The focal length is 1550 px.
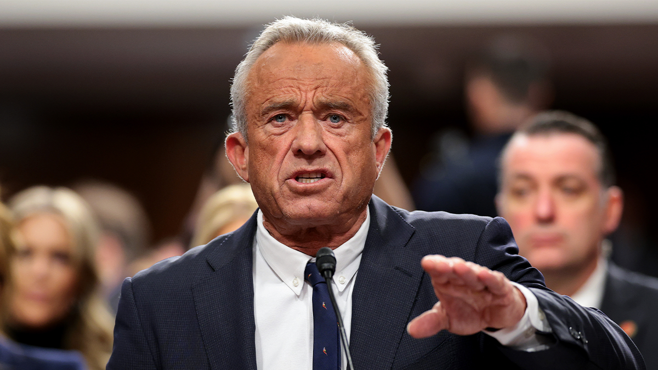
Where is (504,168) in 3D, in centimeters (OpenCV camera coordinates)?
(74, -7, 654)

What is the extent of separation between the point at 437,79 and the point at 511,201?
28.0ft

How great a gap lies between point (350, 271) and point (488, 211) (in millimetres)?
3485

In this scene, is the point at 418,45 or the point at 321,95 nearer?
the point at 321,95

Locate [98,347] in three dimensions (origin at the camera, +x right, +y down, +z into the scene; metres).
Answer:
(-1.03, 0.73, 6.94)

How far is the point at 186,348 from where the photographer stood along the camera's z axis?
12.4ft

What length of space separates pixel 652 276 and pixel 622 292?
16.6 feet

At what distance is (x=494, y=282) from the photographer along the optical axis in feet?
9.58

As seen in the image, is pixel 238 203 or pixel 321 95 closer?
pixel 321 95

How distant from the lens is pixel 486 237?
3.89 m

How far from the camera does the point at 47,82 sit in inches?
620

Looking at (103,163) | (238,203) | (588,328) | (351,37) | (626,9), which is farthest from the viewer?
(103,163)

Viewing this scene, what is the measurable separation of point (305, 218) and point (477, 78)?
16.8ft

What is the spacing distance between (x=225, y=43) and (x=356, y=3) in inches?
66.6

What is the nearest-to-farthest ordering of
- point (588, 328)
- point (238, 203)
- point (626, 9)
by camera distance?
point (588, 328), point (238, 203), point (626, 9)

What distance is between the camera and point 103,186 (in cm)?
1298

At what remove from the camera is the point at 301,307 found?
397cm

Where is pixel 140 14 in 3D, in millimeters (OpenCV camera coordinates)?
(-1598, -1447, 13117)

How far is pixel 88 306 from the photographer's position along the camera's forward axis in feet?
23.1

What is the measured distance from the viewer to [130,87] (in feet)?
52.7

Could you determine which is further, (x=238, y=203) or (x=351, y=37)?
(x=238, y=203)

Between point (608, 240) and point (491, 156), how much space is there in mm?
1603

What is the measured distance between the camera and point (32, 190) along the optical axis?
7.63m
